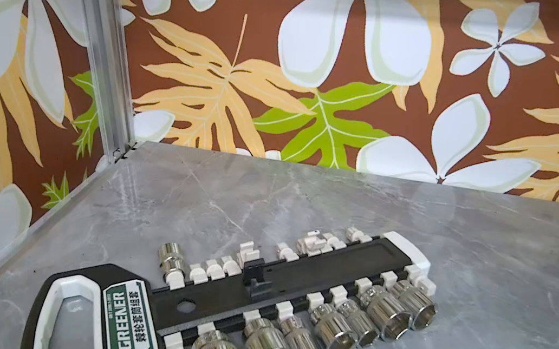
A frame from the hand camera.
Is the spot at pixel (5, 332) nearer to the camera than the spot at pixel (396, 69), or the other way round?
spot at pixel (5, 332)

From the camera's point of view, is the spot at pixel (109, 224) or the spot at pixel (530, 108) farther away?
spot at pixel (530, 108)

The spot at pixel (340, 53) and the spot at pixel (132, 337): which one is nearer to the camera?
spot at pixel (132, 337)

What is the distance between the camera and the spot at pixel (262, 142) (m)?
0.543

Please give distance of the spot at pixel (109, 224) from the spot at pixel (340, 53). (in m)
0.336

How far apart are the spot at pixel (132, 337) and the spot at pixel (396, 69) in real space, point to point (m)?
0.413

